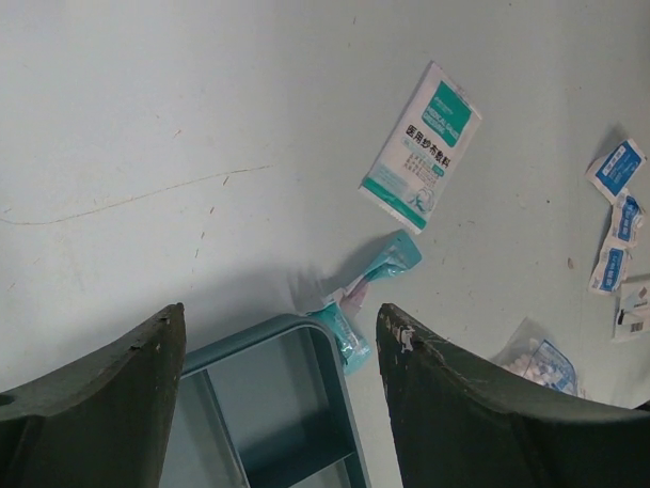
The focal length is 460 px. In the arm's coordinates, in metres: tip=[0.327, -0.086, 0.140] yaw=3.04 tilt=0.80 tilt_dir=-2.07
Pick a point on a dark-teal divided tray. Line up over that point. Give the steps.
Dark-teal divided tray: at (255, 331)
Spot straight below the gripper: (197, 258)
Offset right in the picture ≈ 0.031 m
Offset up in the picture ≈ -0.044 m
Picture right, in the arm's axes = (cos(yaw), sin(yaw)) = (cos(3.04), sin(3.04)) = (-0.995, 0.101)
Picture up, in the arm's axes = (-sin(yaw), cos(yaw)) = (-0.101, -0.995)
Move = offset right × picture right + offset up × picture up = 0.031 × (-0.995, 0.101) + (-0.044) × (-0.101, -0.995) = (-0.026, 0.047) m
Target = tip + move = (0.327, -0.086) + (-0.026, 0.047) = (0.301, -0.039) m
Length of the move = √((-0.026)² + 0.047²) = 0.054 m
Lined up already (within 0.02 m)? 0.054 ≥ 0.02, so no
